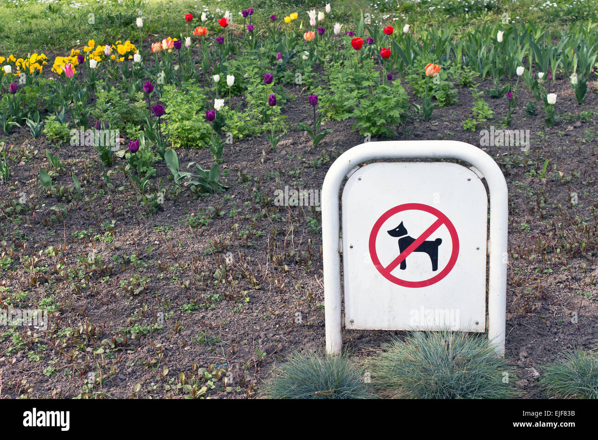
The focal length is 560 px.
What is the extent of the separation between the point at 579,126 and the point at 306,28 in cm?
430

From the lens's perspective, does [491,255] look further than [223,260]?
No

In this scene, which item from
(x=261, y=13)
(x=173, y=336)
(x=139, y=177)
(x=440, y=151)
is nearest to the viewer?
(x=440, y=151)

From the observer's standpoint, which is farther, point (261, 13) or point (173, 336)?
point (261, 13)

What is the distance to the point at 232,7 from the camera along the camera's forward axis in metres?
9.23

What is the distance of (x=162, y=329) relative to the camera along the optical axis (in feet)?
10.5

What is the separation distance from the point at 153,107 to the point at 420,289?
2.84 meters

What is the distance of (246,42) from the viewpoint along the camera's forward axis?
23.1ft

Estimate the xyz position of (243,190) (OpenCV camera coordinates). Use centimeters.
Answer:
(-45, -24, 450)

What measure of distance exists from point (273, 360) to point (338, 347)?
1.21 ft

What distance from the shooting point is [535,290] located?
3443 millimetres

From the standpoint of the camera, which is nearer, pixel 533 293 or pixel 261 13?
pixel 533 293

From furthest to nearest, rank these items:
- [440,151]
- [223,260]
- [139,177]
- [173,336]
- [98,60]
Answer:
[98,60] > [139,177] > [223,260] > [173,336] > [440,151]

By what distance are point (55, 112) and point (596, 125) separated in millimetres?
5293

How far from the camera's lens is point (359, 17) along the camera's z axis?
8703 mm

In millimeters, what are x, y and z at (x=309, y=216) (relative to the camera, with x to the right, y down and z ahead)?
(77, -26, 4188)

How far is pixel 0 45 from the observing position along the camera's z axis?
793 centimetres

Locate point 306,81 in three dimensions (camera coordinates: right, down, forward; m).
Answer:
(0.08, -1.48, 5.96)

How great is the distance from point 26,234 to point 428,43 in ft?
14.9

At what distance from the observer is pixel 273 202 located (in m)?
4.33

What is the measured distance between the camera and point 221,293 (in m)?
3.50
